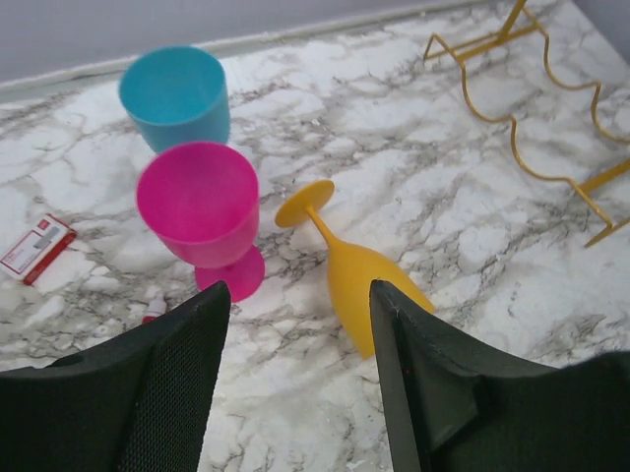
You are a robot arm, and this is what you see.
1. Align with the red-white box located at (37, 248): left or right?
left
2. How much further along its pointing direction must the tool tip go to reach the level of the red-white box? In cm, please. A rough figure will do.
17
